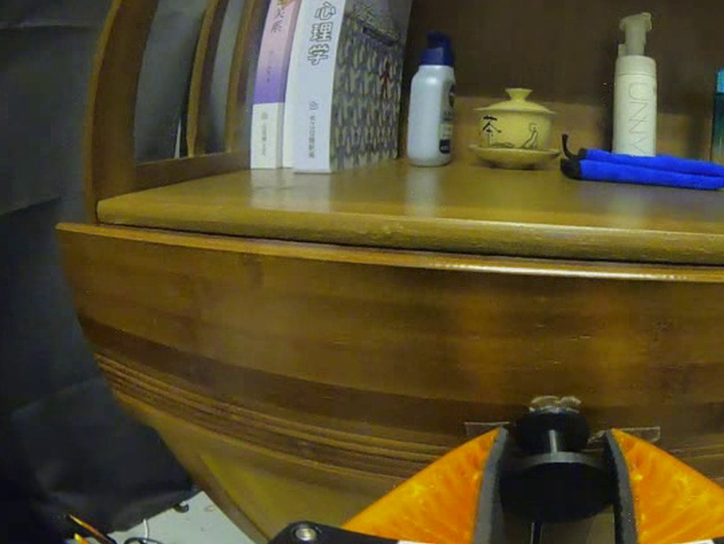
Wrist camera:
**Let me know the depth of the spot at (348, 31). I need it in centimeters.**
30.1

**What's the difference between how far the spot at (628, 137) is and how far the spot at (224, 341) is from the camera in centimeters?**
13.8

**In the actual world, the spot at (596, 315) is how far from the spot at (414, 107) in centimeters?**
29.2

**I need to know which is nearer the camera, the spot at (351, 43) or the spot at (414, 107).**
spot at (351, 43)

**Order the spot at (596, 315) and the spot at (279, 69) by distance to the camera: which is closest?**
spot at (596, 315)

